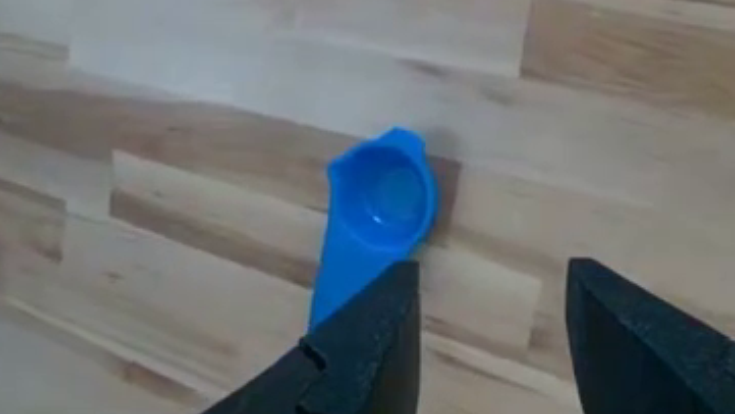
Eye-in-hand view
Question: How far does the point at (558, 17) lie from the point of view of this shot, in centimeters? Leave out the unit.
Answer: 28.2

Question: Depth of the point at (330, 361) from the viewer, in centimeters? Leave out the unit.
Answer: 7.2

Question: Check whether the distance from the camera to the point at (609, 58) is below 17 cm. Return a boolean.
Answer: False

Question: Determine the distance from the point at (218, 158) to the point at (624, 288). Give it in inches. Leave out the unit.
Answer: 12.8

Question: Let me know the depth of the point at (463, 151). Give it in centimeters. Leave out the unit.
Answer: 31.4

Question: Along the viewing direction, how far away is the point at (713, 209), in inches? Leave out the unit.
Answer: 10.3

